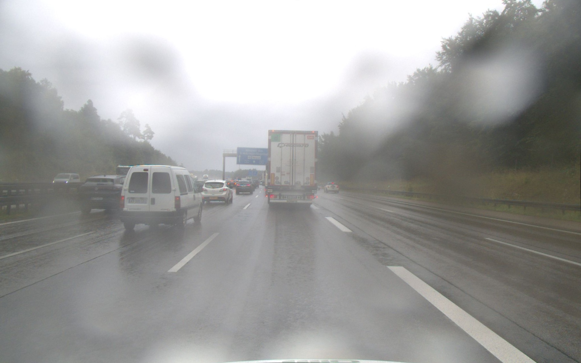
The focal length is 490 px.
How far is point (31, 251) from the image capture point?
1016 centimetres

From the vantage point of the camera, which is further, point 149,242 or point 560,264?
point 149,242

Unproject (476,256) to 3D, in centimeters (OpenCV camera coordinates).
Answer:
(381, 157, 1029)

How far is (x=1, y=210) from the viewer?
18.8 metres

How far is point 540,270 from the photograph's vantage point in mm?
8831

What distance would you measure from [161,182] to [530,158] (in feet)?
127

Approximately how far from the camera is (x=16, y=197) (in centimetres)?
2214

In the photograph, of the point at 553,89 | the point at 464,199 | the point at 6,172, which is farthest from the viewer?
the point at 6,172

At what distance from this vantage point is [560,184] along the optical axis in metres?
29.4

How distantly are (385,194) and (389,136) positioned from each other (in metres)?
15.8

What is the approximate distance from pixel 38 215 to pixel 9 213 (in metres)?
1.25

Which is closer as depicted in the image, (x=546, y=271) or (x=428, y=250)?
(x=546, y=271)

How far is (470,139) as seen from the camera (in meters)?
59.5

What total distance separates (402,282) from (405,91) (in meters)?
70.1

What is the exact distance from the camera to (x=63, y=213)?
21.4 m

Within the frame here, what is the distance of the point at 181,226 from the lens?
13.8 m

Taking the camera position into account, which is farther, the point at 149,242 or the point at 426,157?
the point at 426,157

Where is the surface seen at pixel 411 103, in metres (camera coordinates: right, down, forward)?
(17.42, -10.67, 73.05)

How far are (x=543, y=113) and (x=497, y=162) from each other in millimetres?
7715

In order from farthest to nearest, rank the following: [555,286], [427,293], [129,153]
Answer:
[129,153] → [555,286] → [427,293]

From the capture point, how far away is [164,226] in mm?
13710

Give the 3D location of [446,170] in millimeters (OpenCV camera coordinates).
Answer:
(19632, -1056, 63293)

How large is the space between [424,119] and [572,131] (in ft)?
115
